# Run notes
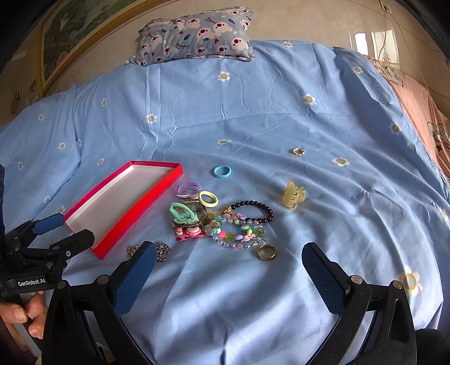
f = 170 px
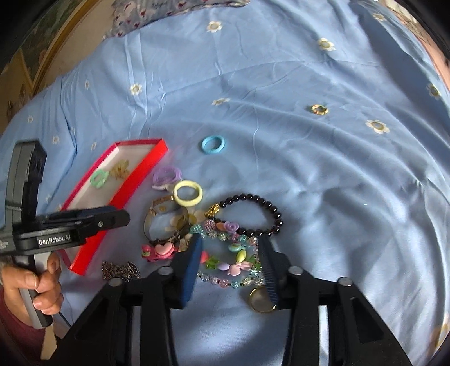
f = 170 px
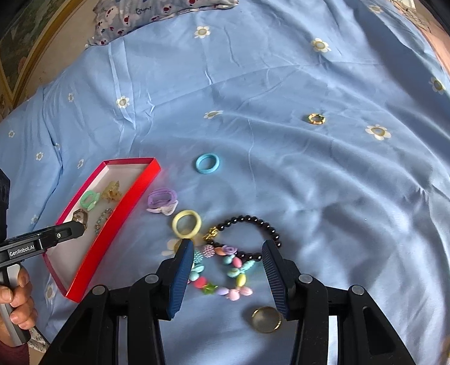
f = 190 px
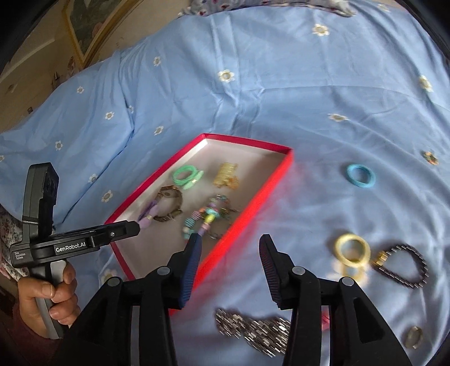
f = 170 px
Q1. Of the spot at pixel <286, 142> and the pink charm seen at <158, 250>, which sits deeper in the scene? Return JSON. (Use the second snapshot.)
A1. {"result": "spot at pixel <286, 142>"}

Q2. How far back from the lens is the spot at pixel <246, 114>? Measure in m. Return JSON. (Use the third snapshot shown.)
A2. {"result_m": 0.349}

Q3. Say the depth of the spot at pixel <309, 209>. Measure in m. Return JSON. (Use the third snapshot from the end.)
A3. {"result_m": 0.150}

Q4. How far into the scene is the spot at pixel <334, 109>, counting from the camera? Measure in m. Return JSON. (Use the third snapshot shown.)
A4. {"result_m": 0.285}

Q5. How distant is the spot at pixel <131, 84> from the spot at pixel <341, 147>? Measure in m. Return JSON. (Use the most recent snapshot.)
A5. {"result_m": 0.872}

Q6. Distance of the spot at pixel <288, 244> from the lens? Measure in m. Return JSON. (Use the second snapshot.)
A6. {"result_m": 0.134}

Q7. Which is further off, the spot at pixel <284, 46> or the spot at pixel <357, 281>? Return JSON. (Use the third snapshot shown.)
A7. {"result": "spot at pixel <284, 46>"}

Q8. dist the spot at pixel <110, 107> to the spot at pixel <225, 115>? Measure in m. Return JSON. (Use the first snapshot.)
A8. {"result_m": 0.550}

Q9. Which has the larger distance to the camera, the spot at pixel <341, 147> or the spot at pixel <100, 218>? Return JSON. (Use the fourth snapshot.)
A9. {"result": "spot at pixel <100, 218>"}

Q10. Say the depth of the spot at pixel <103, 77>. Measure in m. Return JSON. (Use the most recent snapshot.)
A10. {"result_m": 0.581}

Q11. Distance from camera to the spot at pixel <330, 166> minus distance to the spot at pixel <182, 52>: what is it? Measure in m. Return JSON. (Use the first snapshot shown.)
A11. {"result_m": -0.193}

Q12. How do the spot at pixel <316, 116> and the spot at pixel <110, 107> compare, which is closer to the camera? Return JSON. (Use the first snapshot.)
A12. {"result": "spot at pixel <316, 116>"}

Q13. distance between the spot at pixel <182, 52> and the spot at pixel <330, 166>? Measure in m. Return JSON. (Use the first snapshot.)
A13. {"result_m": 0.688}

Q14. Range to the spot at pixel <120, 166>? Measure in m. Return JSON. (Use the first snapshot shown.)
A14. {"result_m": 0.559}

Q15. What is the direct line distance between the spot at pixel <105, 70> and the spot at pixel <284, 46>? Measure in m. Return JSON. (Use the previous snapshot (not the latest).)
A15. {"result_m": 0.569}

